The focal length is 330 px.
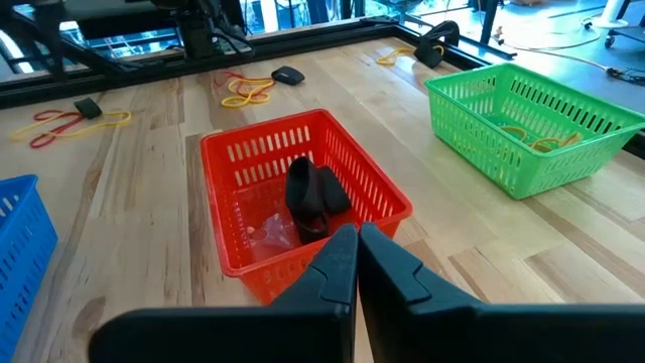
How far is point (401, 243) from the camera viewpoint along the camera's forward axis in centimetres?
24.7

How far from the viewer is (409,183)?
0.983ft

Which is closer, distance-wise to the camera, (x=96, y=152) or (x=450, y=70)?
(x=96, y=152)

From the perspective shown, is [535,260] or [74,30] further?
[74,30]

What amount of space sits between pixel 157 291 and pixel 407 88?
0.39m

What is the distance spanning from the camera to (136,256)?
253 mm

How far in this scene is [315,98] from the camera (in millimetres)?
453

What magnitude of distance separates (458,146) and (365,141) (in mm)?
95

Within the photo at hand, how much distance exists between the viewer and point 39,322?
21.4 centimetres

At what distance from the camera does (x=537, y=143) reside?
1.038 ft

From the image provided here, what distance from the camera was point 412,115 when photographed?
396 mm

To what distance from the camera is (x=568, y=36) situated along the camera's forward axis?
10.110 ft

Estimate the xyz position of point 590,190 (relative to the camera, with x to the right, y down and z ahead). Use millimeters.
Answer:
(222, 7, 276)

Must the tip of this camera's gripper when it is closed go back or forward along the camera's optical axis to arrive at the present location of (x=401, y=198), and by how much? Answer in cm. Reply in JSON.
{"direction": "forward", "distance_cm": 9.1}

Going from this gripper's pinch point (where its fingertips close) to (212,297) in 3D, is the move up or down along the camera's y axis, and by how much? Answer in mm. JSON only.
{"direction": "down", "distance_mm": 60}

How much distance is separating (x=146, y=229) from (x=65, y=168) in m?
0.17

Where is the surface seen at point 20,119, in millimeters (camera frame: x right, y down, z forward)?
(-439, -88, 463)

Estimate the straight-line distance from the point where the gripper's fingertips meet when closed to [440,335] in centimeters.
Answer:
6.4

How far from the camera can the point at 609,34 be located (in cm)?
290.4

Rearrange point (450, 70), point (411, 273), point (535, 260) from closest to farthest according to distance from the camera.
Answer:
point (411, 273)
point (535, 260)
point (450, 70)

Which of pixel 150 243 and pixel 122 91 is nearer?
pixel 150 243

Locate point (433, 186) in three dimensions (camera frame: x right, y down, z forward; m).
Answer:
(0.095, 0.004, 0.295)

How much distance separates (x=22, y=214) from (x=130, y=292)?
0.09 m

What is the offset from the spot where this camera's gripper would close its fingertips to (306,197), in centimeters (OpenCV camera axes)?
(-2.6, -0.7, 12.9)

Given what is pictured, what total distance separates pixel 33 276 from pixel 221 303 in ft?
0.44

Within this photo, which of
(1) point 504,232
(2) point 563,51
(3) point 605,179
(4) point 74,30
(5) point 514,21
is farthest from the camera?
(5) point 514,21

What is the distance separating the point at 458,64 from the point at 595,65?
285.9 centimetres
